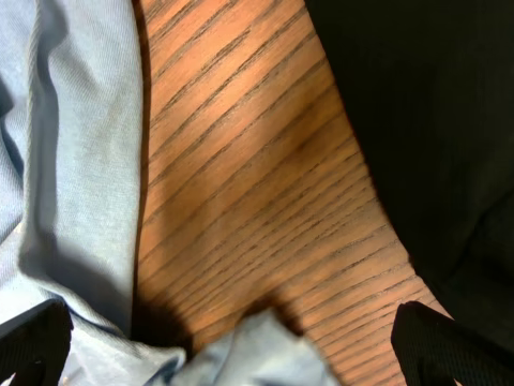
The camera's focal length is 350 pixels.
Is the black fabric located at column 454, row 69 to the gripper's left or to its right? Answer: Going by the photo, right.
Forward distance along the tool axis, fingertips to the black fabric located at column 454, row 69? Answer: 6.3 cm along the approach axis.
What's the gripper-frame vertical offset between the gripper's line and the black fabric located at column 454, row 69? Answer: Nudge it 5.9 cm up.
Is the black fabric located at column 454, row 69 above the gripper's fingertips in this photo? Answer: Yes.
